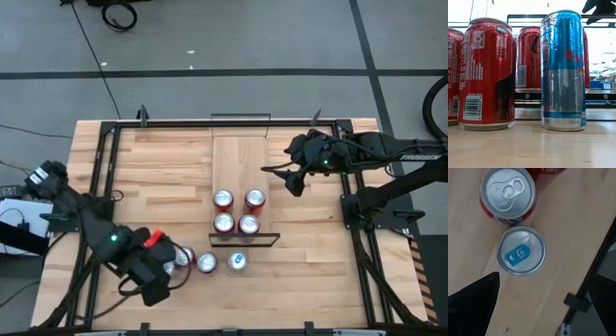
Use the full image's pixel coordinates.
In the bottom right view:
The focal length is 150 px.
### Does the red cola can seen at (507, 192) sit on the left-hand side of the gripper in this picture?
Yes.

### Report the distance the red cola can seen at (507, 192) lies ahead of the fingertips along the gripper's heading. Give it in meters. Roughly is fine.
Approx. 0.07 meters.

